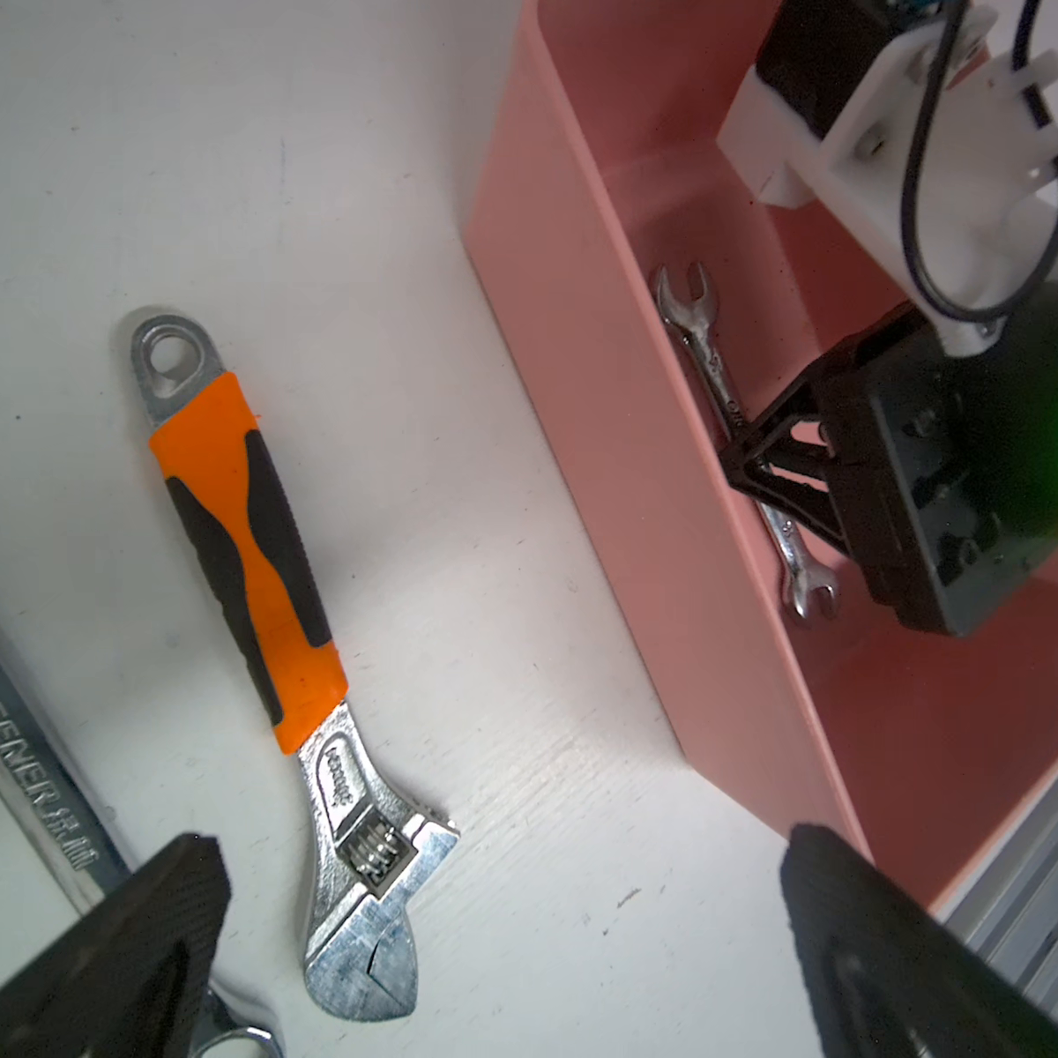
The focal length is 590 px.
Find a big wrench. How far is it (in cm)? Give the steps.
Location: (380, 839)
Edges: (226, 371), (411, 1011)
Size in pixels = √((411 - 226)² + (1011 - 371)²) = 666 px
Physical size ≈ 18.4 cm
Depth = focal length · physical size / size in pixels = 590 · 18.4 / 666 = 16.3 cm
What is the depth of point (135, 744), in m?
0.17
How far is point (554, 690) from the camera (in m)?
0.21
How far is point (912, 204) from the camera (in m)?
0.13
